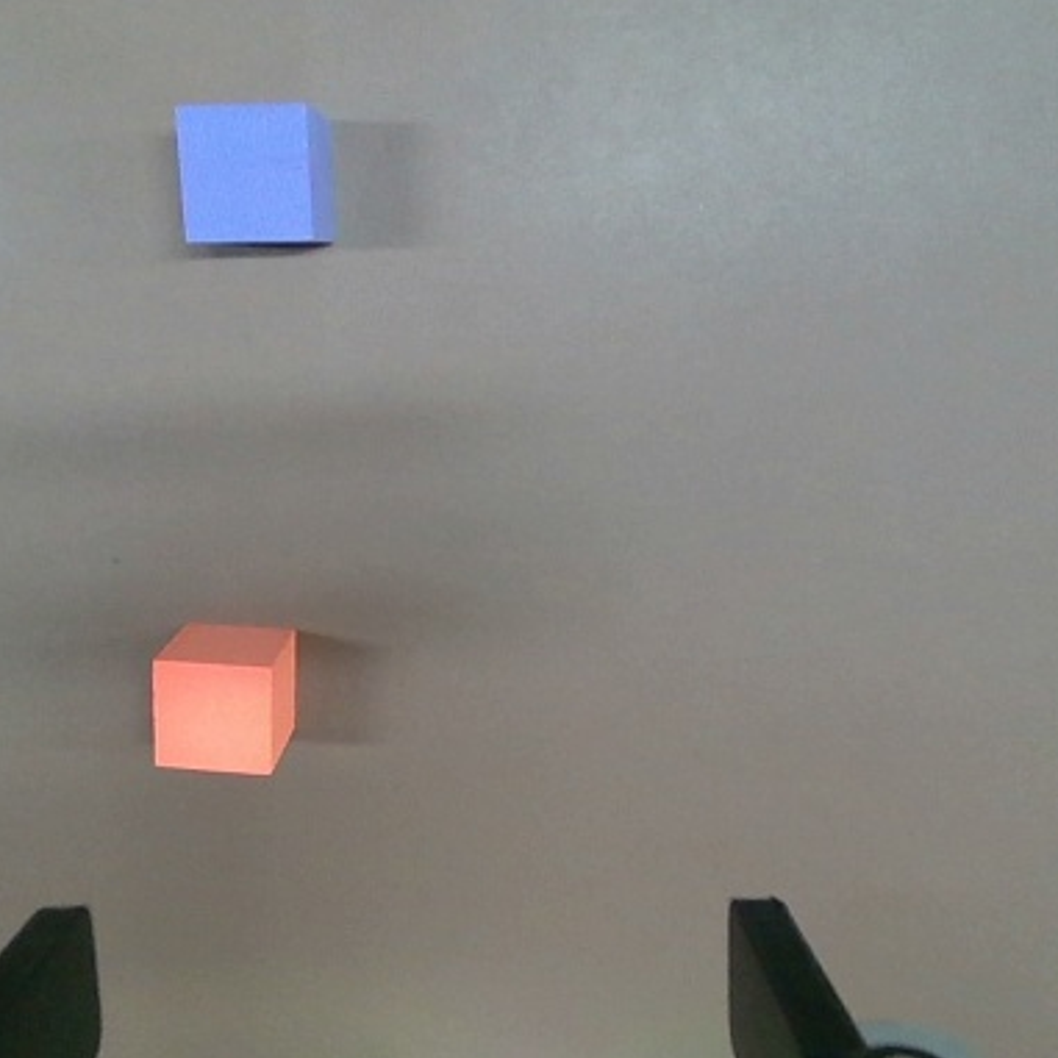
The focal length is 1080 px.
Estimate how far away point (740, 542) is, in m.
0.58
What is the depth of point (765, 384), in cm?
55.9
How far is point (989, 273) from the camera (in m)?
0.54
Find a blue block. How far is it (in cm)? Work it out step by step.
Location: (259, 162)
Edge pixels: (255, 104), (255, 242)
Apparent size = 242 - 104 = 138 px
Actual size: about 6.0 cm
Depth = focal length * actual size / apparent size = 1080 * 6.0 / 138 = 47.0 cm
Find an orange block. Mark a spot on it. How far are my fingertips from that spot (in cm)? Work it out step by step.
Where the fingertips would meet: pixel (413, 920), depth: about 16.4 cm
Orange block: pixel (220, 678), depth: about 54.9 cm
Forward = object depth - fingertip depth = 54.9 - 16.4 = 38.5 cm
Right of the fingertips: about -12.4 cm
Down from the fingertips: about 1.7 cm
Total distance = sqrt(forward^2 + right^2 + down^2) = sqrt(38.5^2 + (-12.4)^2 + 1.7^2) = 40.5 cm
